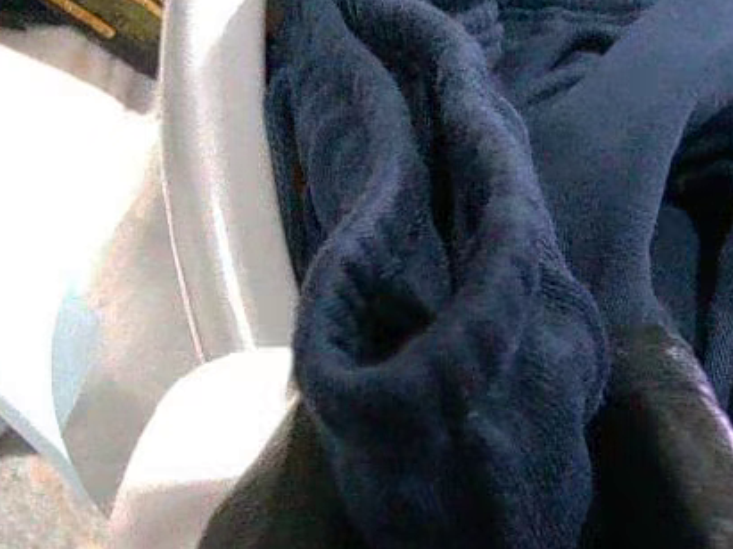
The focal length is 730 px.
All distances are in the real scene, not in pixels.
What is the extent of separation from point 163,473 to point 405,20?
0.228 feet

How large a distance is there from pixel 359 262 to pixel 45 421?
15.04 inches

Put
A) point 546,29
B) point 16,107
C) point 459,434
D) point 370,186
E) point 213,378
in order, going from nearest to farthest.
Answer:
point 459,434
point 370,186
point 213,378
point 546,29
point 16,107

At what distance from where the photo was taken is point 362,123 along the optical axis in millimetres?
99

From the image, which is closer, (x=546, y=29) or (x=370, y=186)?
(x=370, y=186)

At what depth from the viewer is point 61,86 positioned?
2.512 ft

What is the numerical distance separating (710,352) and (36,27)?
0.801 metres

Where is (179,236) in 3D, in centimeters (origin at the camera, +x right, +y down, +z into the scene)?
(-3.0, -0.6, 12.0)

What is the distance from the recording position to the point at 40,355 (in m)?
0.405

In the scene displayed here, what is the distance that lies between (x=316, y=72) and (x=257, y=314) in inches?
1.55

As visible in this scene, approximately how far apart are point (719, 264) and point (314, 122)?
0.260 ft

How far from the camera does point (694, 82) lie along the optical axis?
0.132 m

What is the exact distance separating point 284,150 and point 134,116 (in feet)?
2.427

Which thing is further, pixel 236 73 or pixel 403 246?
pixel 236 73

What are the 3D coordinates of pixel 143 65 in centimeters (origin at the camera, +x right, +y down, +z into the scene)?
(-24.1, -22.6, 82.2)

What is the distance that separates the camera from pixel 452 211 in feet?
0.254

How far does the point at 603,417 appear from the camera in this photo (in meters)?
0.068

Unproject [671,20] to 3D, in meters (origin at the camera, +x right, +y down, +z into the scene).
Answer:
(0.066, -0.055, 0.153)

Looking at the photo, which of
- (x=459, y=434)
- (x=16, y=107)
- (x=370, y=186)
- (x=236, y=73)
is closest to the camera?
(x=459, y=434)

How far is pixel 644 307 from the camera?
0.324ft

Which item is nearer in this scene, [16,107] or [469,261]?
[469,261]

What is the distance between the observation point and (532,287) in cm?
6.1

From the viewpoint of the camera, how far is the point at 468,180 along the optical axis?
7.4cm
